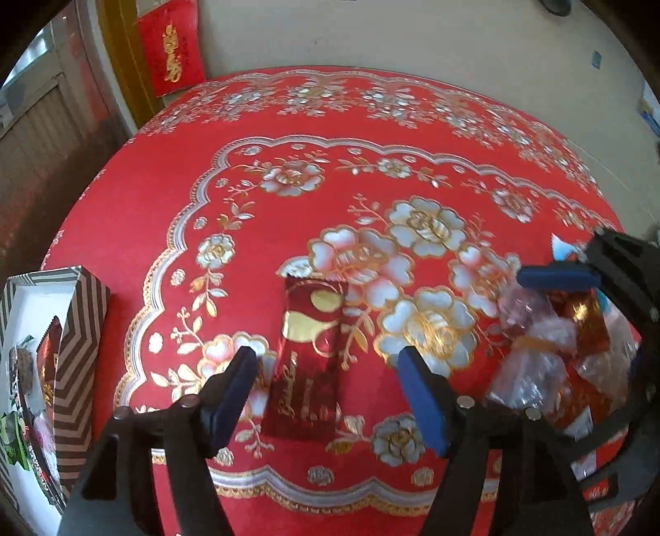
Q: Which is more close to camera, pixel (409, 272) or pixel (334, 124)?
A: Pixel (409, 272).
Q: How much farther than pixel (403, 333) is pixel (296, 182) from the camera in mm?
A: Roughly 53 mm.
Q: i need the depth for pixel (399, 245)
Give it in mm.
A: Roughly 155 mm.
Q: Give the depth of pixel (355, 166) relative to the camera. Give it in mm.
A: Roughly 192 mm.
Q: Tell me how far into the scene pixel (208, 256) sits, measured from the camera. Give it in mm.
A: Roughly 152 mm.
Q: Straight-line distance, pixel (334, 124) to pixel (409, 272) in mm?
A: Roughly 183 mm.
